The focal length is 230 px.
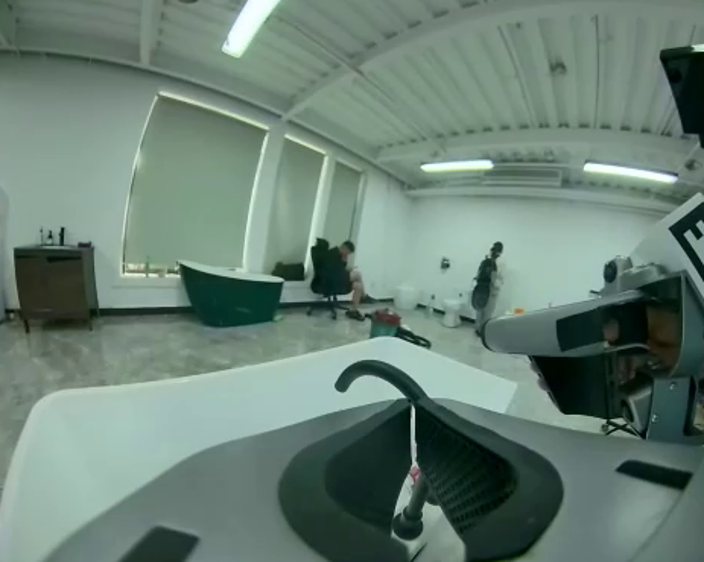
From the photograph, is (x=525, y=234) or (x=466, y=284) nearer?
(x=525, y=234)

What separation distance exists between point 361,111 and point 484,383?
11.405 feet

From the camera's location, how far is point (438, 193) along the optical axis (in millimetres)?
4196

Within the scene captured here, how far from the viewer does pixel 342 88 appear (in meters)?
2.362

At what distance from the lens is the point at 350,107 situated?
2.734 m

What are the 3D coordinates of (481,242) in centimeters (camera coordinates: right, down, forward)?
(237.3, -74.1, 379.1)

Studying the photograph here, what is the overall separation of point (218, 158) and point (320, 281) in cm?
218.2

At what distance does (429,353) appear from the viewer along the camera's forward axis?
3.608ft

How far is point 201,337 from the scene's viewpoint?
219.1 centimetres

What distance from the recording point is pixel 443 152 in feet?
9.734

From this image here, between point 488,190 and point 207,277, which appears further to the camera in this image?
point 488,190

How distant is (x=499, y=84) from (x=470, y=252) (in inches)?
116.56

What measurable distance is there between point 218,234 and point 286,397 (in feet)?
9.354

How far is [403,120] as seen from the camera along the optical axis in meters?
2.694

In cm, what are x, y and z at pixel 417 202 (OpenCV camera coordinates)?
(141.4, -176.8, 483.1)

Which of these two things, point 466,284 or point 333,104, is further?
point 466,284

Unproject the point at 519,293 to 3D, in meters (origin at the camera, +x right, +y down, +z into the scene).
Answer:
(2.855, 0.229, 3.291)

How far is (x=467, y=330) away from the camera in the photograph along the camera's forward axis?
3.408 m

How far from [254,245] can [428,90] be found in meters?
2.999

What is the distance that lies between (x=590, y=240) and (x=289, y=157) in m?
4.901

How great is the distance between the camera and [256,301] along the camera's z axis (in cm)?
273.9
